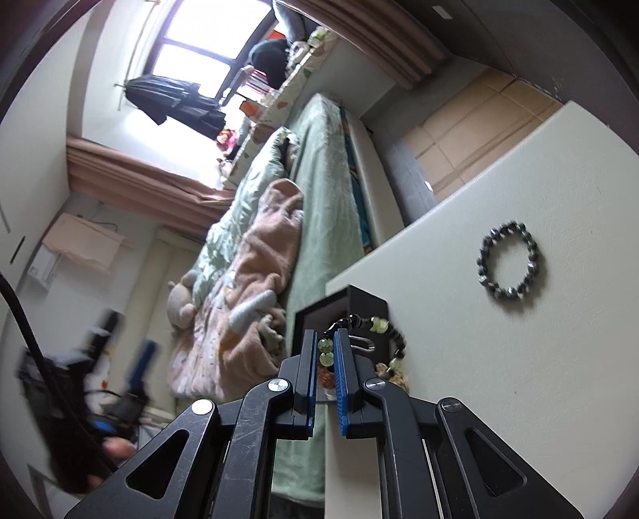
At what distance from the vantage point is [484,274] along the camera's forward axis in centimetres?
17.8

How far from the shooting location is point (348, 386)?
0.08 m

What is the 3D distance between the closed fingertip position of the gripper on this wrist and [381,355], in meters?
0.13

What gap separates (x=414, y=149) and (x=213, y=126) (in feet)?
5.66

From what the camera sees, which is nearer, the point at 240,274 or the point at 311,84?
the point at 240,274

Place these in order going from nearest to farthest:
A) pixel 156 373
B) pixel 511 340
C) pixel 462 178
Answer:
pixel 511 340
pixel 462 178
pixel 156 373

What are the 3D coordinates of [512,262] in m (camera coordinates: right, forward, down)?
(0.159, 0.162, -0.010)

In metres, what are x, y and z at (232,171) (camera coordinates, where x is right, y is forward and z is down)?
(-0.741, 1.795, -0.844)

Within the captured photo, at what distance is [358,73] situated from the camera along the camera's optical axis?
1155 mm

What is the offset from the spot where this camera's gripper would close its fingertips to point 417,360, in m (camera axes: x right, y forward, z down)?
(0.088, 0.083, 0.045)

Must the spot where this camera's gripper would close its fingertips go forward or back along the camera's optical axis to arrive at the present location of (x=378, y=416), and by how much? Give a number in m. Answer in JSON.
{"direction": "back", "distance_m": 0.062}

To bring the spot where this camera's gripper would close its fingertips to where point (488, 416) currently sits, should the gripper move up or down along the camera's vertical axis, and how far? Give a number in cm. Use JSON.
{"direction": "down", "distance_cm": 7.2}

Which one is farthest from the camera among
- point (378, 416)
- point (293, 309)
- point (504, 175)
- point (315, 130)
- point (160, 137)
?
point (160, 137)

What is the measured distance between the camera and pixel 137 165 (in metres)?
1.49

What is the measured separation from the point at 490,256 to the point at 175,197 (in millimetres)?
2228

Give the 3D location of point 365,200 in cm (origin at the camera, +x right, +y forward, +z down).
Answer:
(12.7, 70.8, -22.4)

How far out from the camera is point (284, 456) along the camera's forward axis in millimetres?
311

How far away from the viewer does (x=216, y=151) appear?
7.093 feet

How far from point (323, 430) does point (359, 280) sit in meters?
0.21

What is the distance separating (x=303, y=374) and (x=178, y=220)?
7.962 feet

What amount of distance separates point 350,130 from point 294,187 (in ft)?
2.07

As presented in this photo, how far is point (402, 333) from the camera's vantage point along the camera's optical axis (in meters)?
0.24

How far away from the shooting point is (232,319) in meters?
0.44

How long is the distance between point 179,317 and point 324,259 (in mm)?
1375

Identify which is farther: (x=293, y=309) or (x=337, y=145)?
(x=337, y=145)

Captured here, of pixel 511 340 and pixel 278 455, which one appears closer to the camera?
pixel 511 340

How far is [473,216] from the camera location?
207 millimetres
